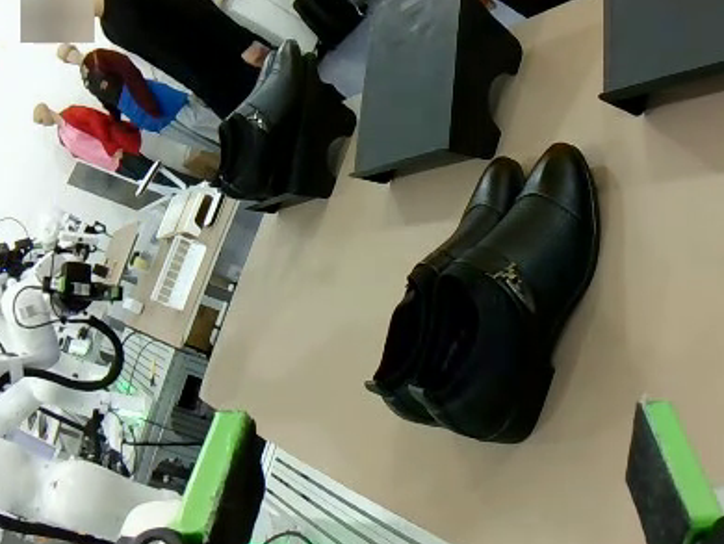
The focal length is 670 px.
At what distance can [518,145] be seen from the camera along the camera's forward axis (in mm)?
694

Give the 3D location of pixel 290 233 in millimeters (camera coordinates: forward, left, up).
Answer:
(1168, 125, 67)

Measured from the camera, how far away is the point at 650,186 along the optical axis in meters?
0.51

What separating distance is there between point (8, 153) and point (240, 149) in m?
3.56

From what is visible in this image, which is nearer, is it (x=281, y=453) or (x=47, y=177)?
(x=281, y=453)

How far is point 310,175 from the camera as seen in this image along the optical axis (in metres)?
1.07

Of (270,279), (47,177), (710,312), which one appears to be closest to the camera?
(710,312)

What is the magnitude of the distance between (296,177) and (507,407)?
0.64 meters

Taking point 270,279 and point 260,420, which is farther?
point 270,279

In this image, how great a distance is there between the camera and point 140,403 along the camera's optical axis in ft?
7.14

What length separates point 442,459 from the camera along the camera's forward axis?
0.61 metres

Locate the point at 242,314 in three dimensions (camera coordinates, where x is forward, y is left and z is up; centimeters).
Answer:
(122.7, 22.1, -7.9)

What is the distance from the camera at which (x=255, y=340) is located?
3.658ft

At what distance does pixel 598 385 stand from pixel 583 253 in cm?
11.2

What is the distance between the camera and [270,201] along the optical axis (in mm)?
1164

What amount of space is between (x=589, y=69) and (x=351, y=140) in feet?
1.72

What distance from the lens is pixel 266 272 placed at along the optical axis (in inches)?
46.74

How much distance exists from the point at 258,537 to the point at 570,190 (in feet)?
2.82

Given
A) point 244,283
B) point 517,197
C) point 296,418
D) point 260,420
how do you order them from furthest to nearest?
1. point 244,283
2. point 260,420
3. point 296,418
4. point 517,197

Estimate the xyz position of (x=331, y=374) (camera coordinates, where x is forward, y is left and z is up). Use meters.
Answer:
(0.849, 0.040, -0.130)

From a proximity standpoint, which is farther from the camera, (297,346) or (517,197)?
(297,346)

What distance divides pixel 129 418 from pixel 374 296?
1621 mm

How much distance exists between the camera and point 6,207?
12.915ft
